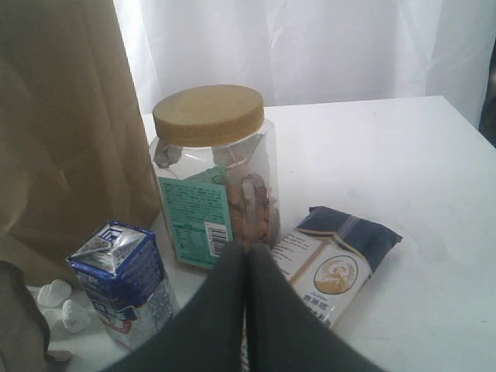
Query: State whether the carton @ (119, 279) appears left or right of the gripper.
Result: left
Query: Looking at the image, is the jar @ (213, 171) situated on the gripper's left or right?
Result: left
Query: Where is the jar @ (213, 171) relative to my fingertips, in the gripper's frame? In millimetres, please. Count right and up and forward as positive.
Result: [-25, -42, 199]
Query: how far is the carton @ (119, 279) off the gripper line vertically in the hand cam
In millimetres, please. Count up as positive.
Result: -85
